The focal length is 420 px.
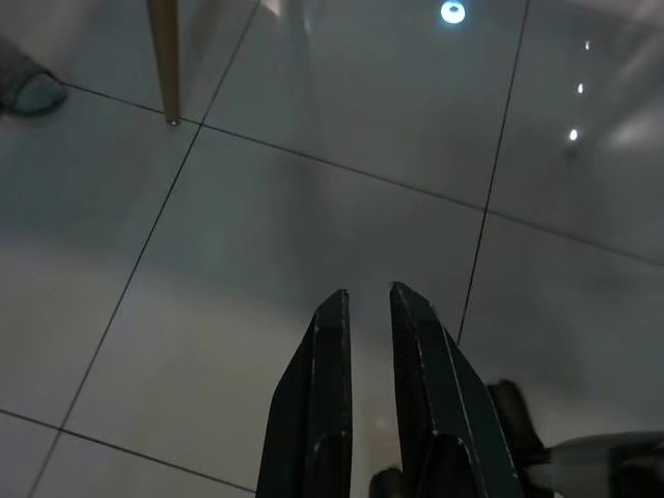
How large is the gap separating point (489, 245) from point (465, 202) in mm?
94

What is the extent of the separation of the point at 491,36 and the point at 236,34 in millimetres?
562

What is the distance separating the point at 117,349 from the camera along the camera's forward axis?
27.30 inches

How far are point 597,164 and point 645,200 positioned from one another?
0.122 metres

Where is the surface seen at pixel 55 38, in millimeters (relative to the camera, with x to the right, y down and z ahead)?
(-575, -427, 872)

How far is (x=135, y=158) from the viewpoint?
2.616ft

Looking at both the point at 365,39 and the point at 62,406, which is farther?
the point at 365,39

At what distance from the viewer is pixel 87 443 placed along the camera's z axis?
633mm

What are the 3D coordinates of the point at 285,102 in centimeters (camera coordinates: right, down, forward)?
(-10.4, -29.9, 87.7)

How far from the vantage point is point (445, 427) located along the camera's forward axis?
2.65 inches

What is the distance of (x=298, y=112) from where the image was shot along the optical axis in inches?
34.45

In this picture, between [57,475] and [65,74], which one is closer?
[57,475]

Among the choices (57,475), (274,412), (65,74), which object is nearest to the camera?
(274,412)

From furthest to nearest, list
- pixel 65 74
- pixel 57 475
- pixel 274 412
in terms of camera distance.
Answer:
pixel 65 74, pixel 57 475, pixel 274 412

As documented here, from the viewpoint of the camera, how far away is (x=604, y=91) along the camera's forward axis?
0.932 meters

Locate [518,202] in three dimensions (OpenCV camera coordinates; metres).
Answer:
(0.366, -0.090, 0.862)

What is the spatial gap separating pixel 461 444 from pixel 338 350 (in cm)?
2.6

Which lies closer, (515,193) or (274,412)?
(274,412)

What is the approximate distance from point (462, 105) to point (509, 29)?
0.761 ft

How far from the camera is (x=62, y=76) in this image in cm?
85.0

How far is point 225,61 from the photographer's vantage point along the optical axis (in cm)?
88.7

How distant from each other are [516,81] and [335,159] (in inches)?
17.19

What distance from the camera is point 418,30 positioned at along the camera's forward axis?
955 millimetres
